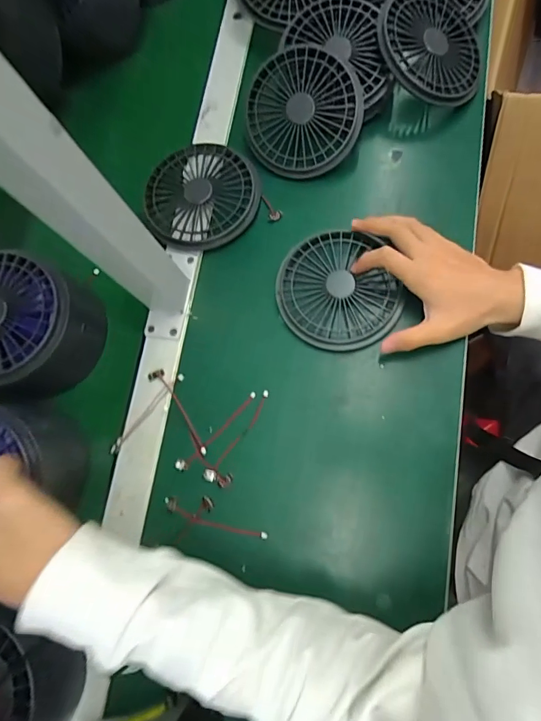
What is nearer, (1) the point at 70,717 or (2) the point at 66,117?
(1) the point at 70,717

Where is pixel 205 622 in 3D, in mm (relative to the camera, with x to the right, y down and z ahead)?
(-42, 182, 284)

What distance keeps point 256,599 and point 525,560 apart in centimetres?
22.1

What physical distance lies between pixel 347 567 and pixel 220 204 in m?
0.40

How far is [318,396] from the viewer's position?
426mm

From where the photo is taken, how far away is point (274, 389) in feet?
1.41

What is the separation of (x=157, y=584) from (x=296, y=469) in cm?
16.4

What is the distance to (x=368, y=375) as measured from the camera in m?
0.42

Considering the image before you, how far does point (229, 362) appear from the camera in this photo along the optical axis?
449mm

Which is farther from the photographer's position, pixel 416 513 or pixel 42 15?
pixel 42 15

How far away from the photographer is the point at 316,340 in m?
0.43

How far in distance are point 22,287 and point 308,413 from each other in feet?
0.99

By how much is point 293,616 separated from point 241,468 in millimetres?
150

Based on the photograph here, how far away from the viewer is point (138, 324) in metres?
0.54

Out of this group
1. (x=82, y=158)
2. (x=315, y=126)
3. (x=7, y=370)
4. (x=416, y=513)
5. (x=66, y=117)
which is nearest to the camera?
(x=82, y=158)

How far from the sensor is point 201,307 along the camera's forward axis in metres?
0.47

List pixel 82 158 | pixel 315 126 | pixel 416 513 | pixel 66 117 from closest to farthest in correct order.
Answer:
1. pixel 82 158
2. pixel 416 513
3. pixel 315 126
4. pixel 66 117

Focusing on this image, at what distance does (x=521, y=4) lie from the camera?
761 millimetres

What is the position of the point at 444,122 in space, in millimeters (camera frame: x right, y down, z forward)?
(215, -288, 491)

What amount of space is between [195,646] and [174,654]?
0.02 metres

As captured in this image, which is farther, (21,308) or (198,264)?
(198,264)

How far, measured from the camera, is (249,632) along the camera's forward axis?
0.935ft

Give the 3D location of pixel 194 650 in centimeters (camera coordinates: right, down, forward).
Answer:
(-4.9, 19.4, 27.5)
